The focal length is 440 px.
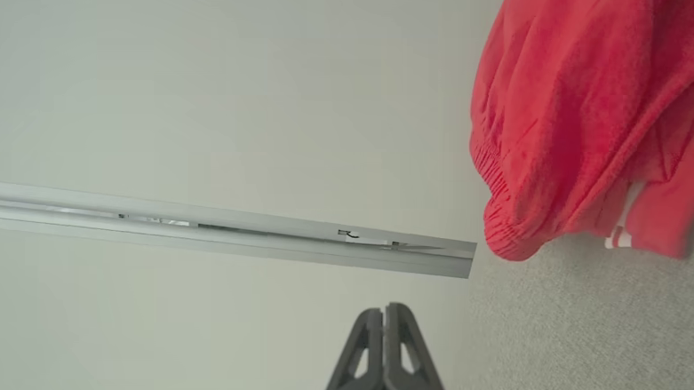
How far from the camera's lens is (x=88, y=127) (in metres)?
0.73

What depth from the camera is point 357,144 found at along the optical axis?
72.7cm

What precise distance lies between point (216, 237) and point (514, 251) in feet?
1.95

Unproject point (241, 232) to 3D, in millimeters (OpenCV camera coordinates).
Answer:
(-180, 66, 763)

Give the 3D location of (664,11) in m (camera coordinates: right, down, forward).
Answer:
(0.141, -0.081, 0.199)

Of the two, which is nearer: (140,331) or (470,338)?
(470,338)

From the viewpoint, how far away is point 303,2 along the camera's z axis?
2.287ft

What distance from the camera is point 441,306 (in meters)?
0.76

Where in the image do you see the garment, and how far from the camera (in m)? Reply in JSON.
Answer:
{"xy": [611, 75], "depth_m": 0.206}

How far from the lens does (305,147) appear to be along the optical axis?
0.73 meters

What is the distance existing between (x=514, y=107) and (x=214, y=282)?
2.109 feet

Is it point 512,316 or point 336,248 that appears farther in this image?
point 336,248

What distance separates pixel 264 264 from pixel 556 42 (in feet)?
2.02

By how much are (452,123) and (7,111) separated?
68.2 cm

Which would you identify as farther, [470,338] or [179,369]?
[179,369]

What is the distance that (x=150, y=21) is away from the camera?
0.71 metres

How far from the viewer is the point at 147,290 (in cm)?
77.2

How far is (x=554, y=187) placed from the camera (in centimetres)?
22.7
